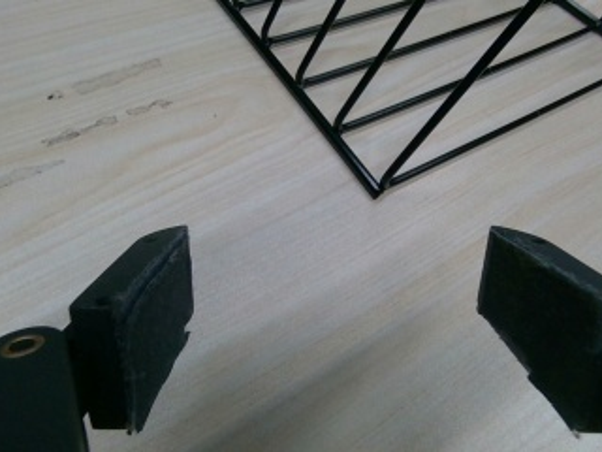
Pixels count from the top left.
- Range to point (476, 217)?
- approximately 164 millimeters
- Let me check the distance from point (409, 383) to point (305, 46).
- approximately 163 millimeters
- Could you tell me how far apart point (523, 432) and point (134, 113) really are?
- approximately 185 millimeters
